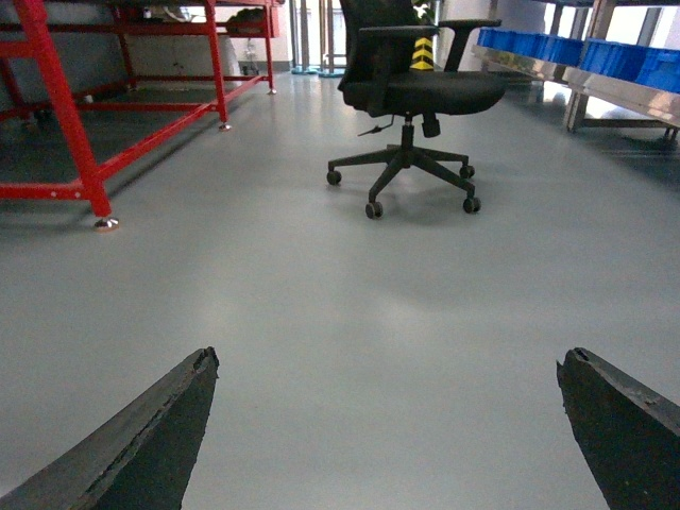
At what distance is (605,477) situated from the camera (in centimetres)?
8.4

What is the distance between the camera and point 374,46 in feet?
4.891

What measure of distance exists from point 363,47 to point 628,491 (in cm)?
160.7

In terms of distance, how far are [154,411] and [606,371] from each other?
0.289 feet

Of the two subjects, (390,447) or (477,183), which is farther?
(477,183)

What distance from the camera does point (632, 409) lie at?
0.075 meters

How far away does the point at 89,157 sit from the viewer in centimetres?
135.6

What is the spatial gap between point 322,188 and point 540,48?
203.9 cm

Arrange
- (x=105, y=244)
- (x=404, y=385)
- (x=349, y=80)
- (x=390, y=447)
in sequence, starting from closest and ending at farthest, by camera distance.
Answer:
(x=390, y=447), (x=404, y=385), (x=105, y=244), (x=349, y=80)

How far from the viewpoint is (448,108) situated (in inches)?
53.28

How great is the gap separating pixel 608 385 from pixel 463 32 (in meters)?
1.894

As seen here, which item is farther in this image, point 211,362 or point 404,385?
point 404,385

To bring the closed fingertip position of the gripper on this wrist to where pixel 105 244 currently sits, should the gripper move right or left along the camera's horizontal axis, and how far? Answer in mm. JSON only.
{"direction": "left", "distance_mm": 788}

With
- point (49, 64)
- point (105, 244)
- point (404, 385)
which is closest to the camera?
point (404, 385)

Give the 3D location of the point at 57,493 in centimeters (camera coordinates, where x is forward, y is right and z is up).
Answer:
(6.1, -4.2, -3.3)

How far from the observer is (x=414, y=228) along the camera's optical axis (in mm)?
1476

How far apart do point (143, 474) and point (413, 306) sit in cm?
104.5

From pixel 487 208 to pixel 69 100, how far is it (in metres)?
1.441

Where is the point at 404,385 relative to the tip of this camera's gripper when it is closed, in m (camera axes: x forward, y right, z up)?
(0.765, 0.108, -0.224)

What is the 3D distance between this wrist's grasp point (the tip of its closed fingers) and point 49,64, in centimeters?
148.5

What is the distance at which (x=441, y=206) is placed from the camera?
1.643 meters

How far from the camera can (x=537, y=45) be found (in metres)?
2.834

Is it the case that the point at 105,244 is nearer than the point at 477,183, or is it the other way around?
the point at 105,244

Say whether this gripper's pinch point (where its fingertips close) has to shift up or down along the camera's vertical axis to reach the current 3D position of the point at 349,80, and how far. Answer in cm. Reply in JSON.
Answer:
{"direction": "up", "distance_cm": 69.2}

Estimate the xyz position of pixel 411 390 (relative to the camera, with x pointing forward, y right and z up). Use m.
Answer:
(0.856, 0.131, -0.255)

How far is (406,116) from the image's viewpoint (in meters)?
1.658

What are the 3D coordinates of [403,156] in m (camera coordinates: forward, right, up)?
(1.681, 0.223, 0.428)
